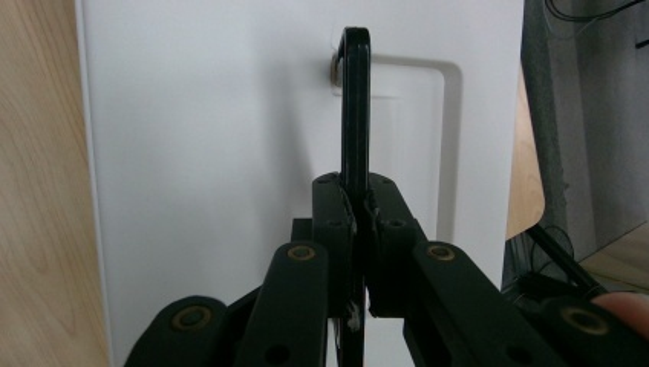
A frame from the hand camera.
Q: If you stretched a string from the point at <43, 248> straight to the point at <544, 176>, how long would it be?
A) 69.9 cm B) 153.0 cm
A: B)
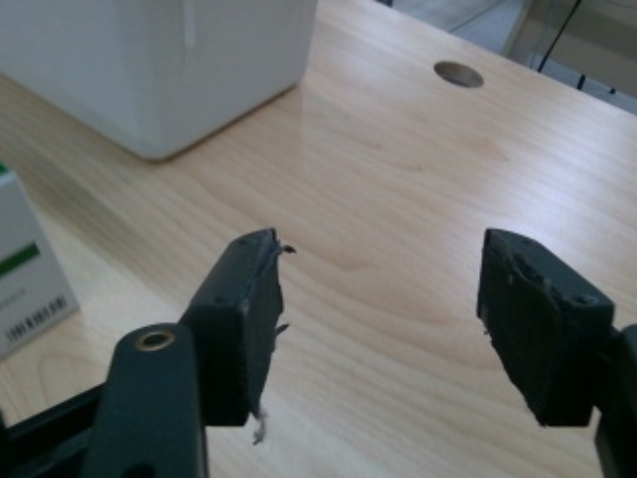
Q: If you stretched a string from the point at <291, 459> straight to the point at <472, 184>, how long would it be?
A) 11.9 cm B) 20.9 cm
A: B)
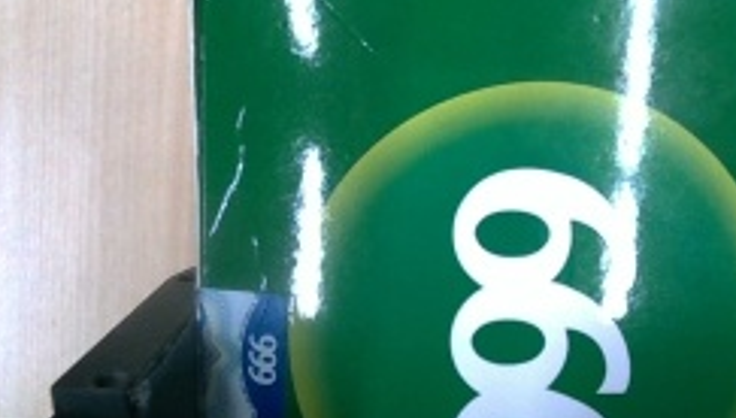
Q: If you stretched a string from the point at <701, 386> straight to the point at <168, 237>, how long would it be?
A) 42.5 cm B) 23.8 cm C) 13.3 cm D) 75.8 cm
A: B)
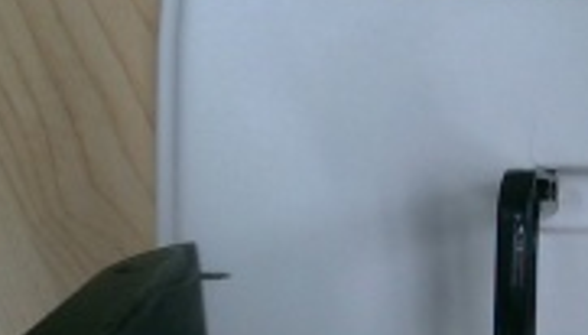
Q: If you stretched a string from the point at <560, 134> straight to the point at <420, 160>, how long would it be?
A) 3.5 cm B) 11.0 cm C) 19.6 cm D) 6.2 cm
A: A)
